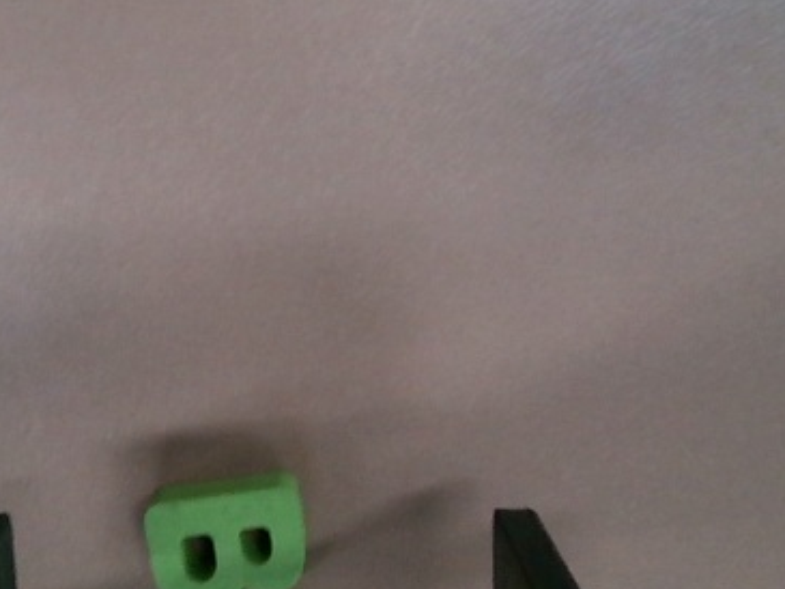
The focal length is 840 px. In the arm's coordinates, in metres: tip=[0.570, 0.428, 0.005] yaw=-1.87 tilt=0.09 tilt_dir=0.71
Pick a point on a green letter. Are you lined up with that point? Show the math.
Green letter: at (224, 538)
Going straight down, the gripper lands at: (253, 526)
Gap right in the picture ~ -0.006 m
Gap up in the picture ~ -0.002 m
Picture right, in the arm's axes = (cos(yaw), sin(yaw)) = (cos(-1.87), sin(-1.87)) = (-0.295, -0.956)
Picture up, in the arm's axes = (-sin(yaw), cos(yaw)) = (0.956, -0.295)
Move = gap right * picture right + gap up * picture up = -0.006 * (-0.295, -0.956) + (-0.002) * (0.956, -0.295) = (0.000, 0.006) m
New position = tip + move = (0.570, 0.428) + (0.000, 0.006) = (0.570, 0.434) m
Distance to move = sqrt(0.000**2 + 0.006**2) = 0.006 m
Lined up (within 0.02 m)? 0.006 < 0.02, so yes
